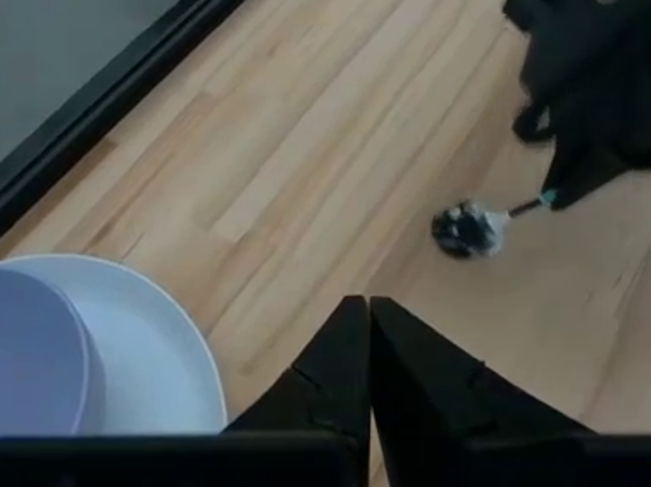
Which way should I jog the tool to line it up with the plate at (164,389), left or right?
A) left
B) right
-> A
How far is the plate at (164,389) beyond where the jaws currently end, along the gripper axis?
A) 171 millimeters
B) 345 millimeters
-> A
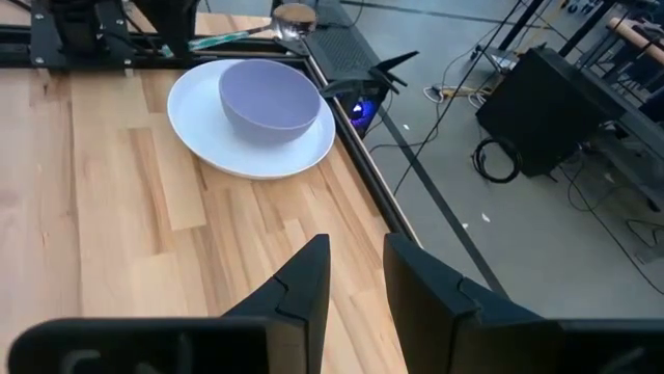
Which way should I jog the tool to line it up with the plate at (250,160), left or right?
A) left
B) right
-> A
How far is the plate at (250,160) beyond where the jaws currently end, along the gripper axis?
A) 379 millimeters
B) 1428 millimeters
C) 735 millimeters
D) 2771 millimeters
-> A
